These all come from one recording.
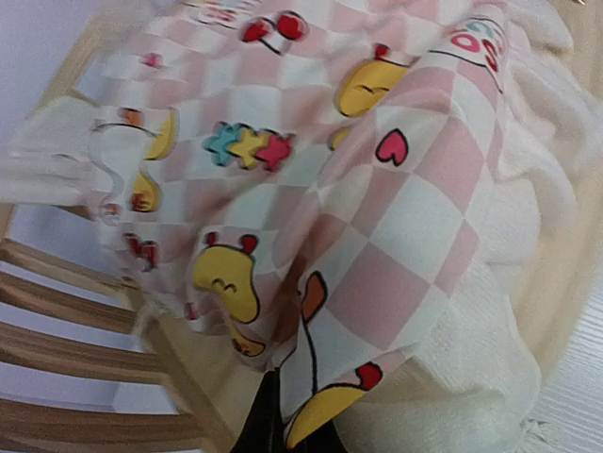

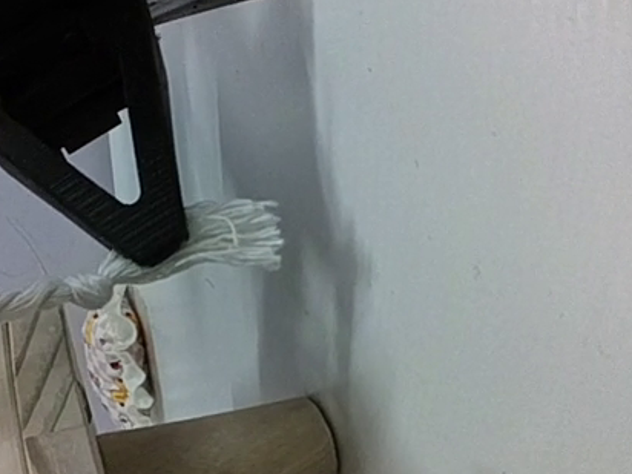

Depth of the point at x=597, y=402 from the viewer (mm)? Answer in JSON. {"estimate_mm": 82}
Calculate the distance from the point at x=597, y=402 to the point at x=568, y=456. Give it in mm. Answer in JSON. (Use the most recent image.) {"estimate_mm": 15}
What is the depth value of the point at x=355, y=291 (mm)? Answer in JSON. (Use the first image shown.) {"estimate_mm": 84}
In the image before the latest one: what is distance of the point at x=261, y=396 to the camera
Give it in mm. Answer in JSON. {"estimate_mm": 78}
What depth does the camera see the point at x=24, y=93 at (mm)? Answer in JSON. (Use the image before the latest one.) {"estimate_mm": 312}
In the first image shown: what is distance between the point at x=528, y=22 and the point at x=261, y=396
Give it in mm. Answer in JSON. {"estimate_mm": 314}
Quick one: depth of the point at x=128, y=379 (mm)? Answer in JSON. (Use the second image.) {"estimate_mm": 574}
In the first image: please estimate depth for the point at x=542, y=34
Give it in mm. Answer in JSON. {"estimate_mm": 181}
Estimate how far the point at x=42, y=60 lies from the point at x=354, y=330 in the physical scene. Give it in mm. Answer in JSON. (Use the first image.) {"estimate_mm": 503}
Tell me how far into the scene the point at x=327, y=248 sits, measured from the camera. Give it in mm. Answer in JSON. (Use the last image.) {"estimate_mm": 163}
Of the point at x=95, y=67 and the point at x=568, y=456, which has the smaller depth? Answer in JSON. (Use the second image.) {"estimate": "point at x=568, y=456"}
